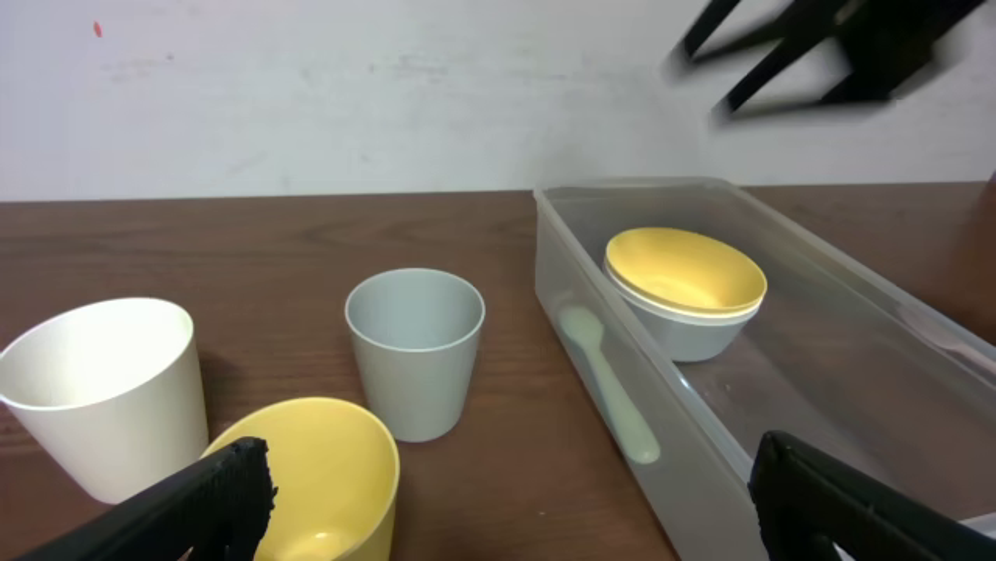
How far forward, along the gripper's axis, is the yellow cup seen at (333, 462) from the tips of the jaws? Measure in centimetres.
10.1 centimetres
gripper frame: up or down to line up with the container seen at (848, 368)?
down
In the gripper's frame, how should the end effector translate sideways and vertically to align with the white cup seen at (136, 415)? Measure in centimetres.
16.4 centimetres to the left, 8.1 centimetres down
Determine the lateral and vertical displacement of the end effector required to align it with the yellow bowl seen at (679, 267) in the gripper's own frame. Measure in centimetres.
14.8 centimetres to the right, 10.2 centimetres down
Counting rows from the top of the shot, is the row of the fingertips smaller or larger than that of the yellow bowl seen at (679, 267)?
larger
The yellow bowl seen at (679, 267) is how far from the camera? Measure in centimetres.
41.9 centimetres
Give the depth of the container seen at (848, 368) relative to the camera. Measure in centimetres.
33.3 centimetres
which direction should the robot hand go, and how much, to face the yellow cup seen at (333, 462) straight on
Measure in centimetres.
7.7 centimetres to the left, 10.4 centimetres down
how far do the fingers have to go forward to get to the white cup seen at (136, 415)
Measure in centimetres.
10.4 centimetres
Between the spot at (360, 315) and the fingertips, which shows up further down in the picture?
the fingertips
